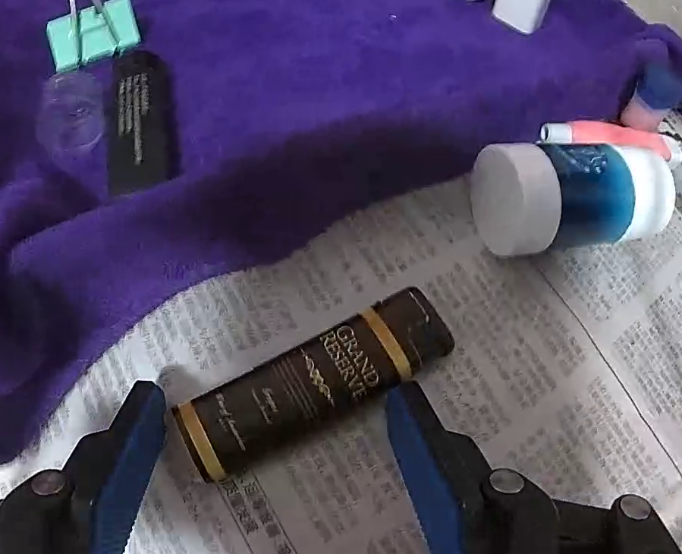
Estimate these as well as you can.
- distance camera to pixel [570, 240]: 135 millimetres
- distance to pixel [319, 232] minus distance to pixel [539, 435]: 22 millimetres
- Euclidean pixel [539, 435]–pixel [332, 385]: 65 millimetres
- depth to pixel [99, 225]: 101 millimetres
- pixel [93, 384] depth estimate: 118 millimetres
- more remote of pixel [332, 385] and pixel [654, 224]: Pixel [654, 224]
- direct distance pixel [570, 240]–pixel [99, 225]: 135 millimetres
